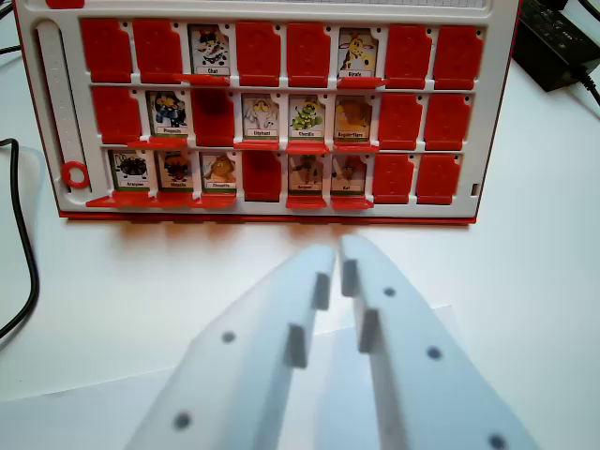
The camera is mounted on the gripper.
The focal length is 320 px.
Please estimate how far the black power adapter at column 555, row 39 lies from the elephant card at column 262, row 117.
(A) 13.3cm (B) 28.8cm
(B)
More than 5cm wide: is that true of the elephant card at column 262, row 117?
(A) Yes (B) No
(B)
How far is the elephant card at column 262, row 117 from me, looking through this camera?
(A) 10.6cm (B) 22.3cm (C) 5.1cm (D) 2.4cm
(B)
